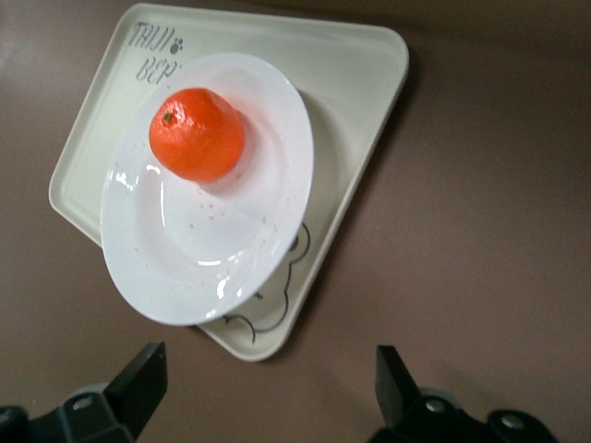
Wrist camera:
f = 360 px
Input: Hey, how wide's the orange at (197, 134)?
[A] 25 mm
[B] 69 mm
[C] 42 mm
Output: B
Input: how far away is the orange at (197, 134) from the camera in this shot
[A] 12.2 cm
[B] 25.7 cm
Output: B
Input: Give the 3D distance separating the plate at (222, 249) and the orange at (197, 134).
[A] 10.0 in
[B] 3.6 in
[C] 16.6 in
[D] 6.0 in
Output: B
